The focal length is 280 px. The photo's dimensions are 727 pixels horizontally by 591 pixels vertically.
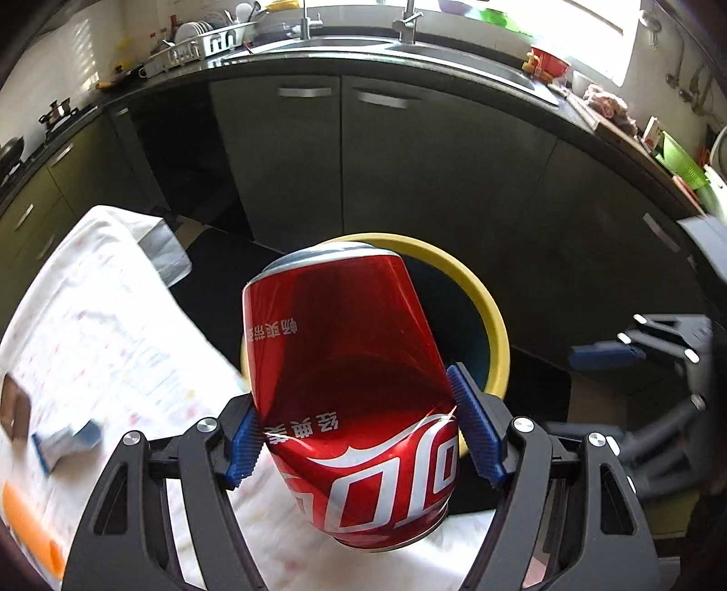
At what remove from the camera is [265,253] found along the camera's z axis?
1065 millimetres

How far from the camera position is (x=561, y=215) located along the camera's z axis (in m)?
0.425

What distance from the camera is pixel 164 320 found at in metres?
0.182

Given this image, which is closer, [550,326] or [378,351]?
[378,351]

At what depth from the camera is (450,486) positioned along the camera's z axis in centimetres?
7.5

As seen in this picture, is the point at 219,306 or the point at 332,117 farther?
the point at 219,306

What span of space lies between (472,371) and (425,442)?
0.192m

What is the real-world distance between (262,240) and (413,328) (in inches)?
40.59

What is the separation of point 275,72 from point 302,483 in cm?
65.9

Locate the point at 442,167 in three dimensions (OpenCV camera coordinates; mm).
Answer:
(159, -256, 483)

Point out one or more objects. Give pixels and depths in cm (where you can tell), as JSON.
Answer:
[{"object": "brown tray", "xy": [14, 405]}, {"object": "blue-capped tube", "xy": [68, 441]}, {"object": "orange sponge", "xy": [27, 528]}, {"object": "white spotted cloth", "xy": [105, 346]}, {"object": "dented red cola can", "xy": [350, 378], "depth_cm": 8.6}, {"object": "yellow-rimmed bin", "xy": [491, 318], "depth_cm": 23.9}]

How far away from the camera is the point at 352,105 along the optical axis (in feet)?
1.465

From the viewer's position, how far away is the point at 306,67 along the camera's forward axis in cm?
39.7

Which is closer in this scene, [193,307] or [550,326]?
[550,326]

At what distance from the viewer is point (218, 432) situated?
0.227 feet

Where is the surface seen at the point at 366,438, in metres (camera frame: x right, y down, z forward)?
(0.002, 0.043, 0.079)

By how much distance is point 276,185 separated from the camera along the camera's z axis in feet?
2.386

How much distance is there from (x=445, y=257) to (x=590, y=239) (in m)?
0.422
